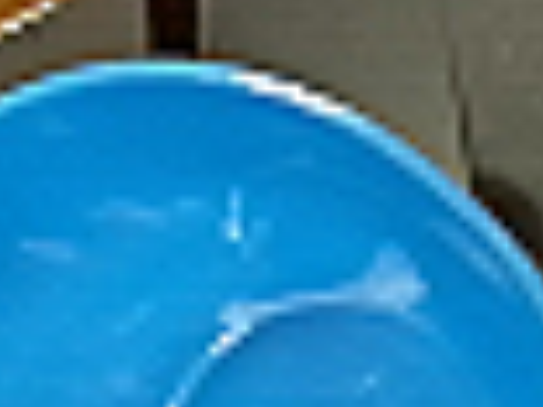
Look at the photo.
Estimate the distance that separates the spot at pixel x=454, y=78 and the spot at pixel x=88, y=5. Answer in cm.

around 25.9 cm

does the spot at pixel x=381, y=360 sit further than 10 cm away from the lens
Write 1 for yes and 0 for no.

1

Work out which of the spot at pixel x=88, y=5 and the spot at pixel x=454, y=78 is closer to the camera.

the spot at pixel x=454, y=78

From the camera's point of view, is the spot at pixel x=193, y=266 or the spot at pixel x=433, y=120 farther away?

the spot at pixel x=433, y=120

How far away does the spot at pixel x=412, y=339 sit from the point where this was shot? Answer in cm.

around 17.8 cm

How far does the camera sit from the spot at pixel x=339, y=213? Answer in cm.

around 17.1 cm

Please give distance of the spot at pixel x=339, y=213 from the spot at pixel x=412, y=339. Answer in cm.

around 2.9 cm

